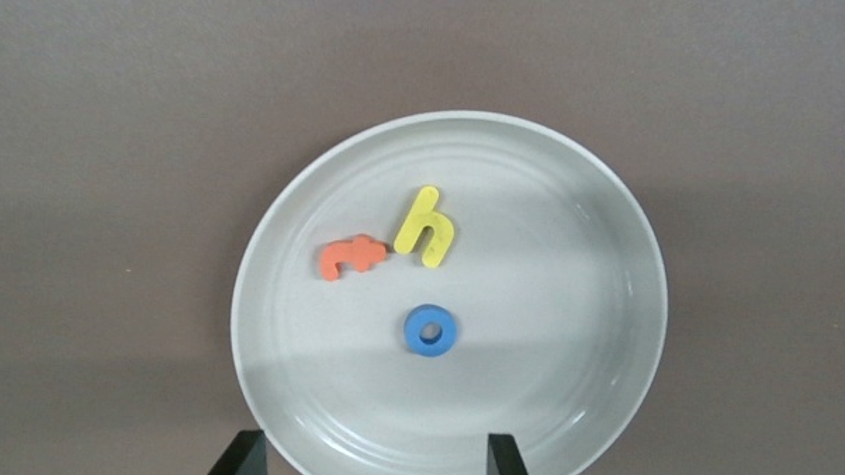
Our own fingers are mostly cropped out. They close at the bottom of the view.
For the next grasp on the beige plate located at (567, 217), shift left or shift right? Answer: Relative to the gripper, the beige plate located at (567, 217) is on the right.
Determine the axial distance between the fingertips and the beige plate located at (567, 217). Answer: The fingertips would draw level with the beige plate located at (567, 217) after a forward move of 3.9 in.
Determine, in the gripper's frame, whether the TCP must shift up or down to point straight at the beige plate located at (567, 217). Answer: In the gripper's own frame, pointing straight at the beige plate located at (567, 217) requires the gripper to move up.
